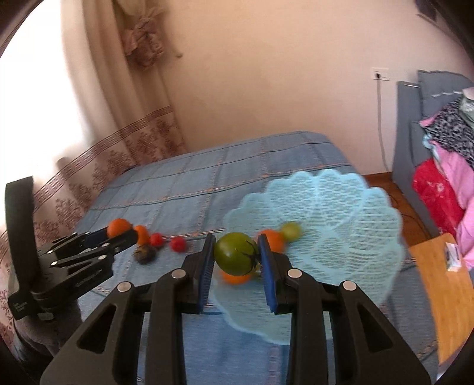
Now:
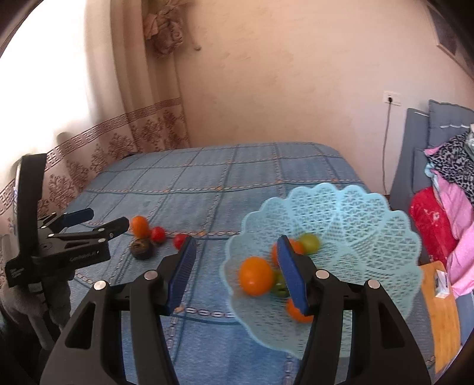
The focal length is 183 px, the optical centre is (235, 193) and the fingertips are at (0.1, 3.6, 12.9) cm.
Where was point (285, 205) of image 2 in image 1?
[264, 198]
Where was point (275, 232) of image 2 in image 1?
[258, 225]
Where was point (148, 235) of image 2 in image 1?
[148, 242]
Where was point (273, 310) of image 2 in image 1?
[256, 298]
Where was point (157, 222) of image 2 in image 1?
[156, 229]
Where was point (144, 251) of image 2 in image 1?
[146, 256]
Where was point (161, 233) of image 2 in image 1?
[159, 238]
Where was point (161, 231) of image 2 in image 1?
[159, 236]
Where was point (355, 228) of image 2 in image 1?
[335, 211]
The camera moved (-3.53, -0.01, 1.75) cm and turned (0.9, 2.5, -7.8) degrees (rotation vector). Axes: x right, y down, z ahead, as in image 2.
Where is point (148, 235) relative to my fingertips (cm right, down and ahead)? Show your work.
Match in image 1: (148, 242)
Lens distortion: too large to triangulate
Depth ≈ 25.9 cm
Right of the camera ≈ -13.8 cm
Down from the camera ≈ 6.6 cm
From the fingertips = (right, down, depth) - fingertips = (-13.8, 6.6, 25.9) - (0.1, 3.6, 12.9) = (-13.9, 3.0, 13.0) cm
Between the fingers? no
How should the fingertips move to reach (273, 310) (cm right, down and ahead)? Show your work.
Match in image 1: (256, 298)
Lens distortion: too large to triangulate
Depth ≈ 14.4 cm
Right of the camera ≈ 3.6 cm
Down from the camera ≈ 11.0 cm
From the fingertips = (right, down, depth) - fingertips = (3.6, 11.0, 14.4) - (0.1, 3.6, 12.9) = (3.5, 7.4, 1.5) cm
Between the fingers? no
